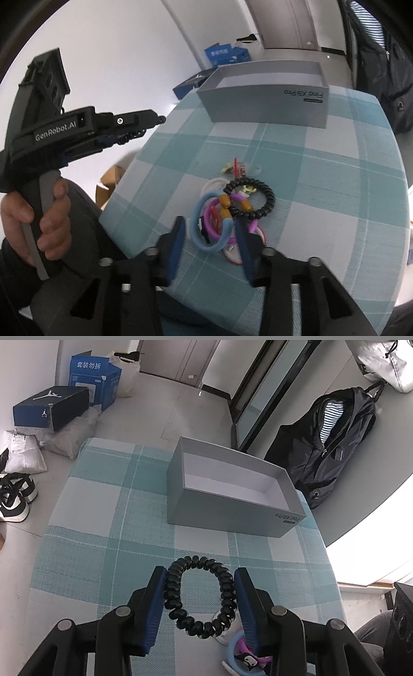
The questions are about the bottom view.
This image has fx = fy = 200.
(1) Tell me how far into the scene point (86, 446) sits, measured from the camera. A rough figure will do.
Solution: Maybe 26 centimeters.
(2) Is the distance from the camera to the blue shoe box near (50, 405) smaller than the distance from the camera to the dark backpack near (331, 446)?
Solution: no
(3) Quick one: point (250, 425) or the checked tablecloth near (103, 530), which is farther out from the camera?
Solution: The farther one is point (250, 425).
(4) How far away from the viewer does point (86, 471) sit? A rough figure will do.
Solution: Roughly 23 centimeters.
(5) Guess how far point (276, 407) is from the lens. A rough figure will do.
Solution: It's about 88 centimeters away.
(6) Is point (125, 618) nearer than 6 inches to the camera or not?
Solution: yes
